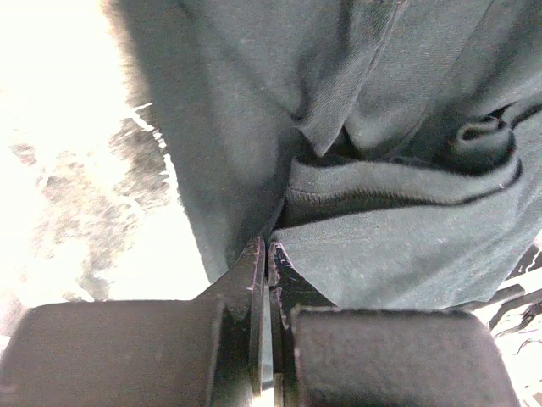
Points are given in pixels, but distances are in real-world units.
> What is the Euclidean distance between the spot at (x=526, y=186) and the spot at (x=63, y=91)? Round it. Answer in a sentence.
As the crow flies, the spot at (x=526, y=186) to the spot at (x=63, y=91) is 23 centimeters.
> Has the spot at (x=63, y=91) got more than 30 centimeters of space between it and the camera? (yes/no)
No.
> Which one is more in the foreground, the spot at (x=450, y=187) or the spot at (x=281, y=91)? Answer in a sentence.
Looking at the spot at (x=450, y=187) and the spot at (x=281, y=91), what sits nearer the lens is the spot at (x=281, y=91).
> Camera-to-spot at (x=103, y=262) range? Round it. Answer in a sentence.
From the viewpoint of this photo, the spot at (x=103, y=262) is 17 centimeters away.
